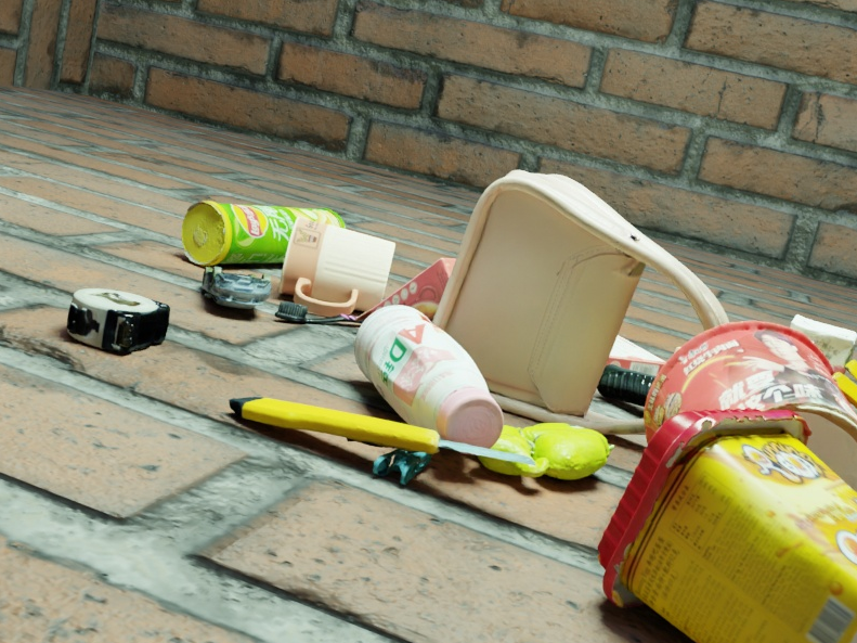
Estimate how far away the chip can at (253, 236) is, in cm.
117.1
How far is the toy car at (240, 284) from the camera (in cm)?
94.7
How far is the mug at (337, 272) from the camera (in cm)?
102.7
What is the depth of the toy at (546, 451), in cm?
68.0
